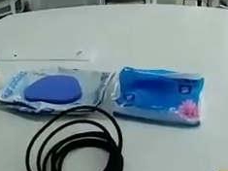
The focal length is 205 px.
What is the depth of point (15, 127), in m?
0.32
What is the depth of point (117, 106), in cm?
31.3
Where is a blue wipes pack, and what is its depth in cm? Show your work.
Position in the image: (160, 94)
Opposite edges: (155, 122), (161, 69)
Apparent size = √((161 − 155)² + (122 − 69)²) = 53 px
True size ≈ 8.2 cm
Depth = focal length × true size ÷ apparent size = 205 × 8.2 ÷ 53 = 31.7 cm
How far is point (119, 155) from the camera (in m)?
0.24
